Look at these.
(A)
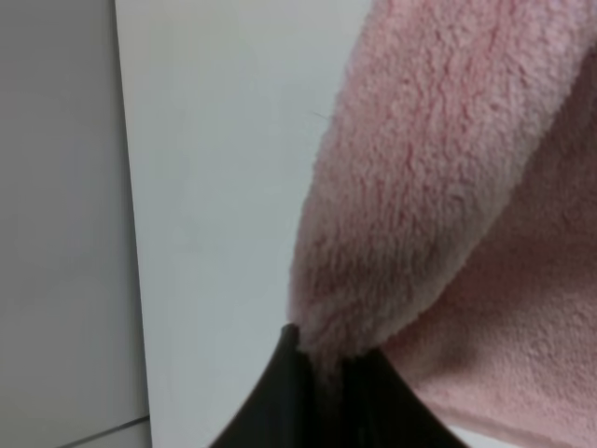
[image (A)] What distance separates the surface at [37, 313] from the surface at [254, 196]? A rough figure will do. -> 8 inches
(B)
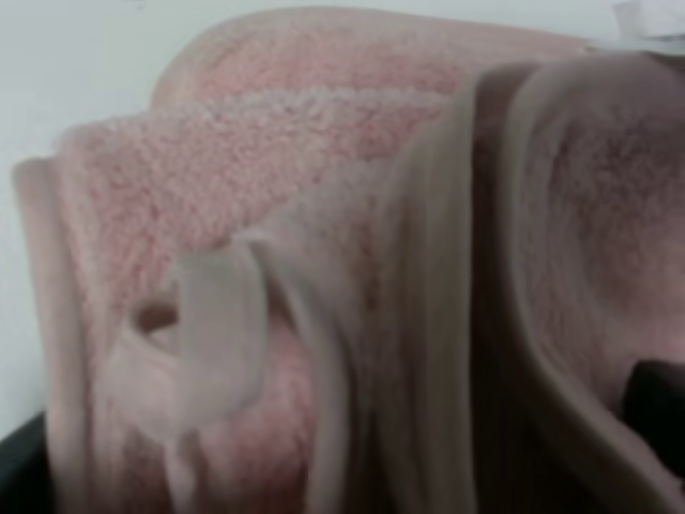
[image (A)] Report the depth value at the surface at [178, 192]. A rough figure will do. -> 15 inches
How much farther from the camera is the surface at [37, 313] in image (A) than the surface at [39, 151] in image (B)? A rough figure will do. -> 11 inches
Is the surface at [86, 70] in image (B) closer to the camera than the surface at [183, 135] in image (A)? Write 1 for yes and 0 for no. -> 1
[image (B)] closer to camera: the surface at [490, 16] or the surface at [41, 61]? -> the surface at [41, 61]
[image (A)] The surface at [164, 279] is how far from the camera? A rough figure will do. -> 16 inches
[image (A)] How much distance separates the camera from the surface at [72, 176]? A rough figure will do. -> 16 inches
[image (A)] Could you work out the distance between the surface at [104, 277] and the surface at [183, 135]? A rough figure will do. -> 6 inches
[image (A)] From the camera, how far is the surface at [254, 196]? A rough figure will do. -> 13 inches
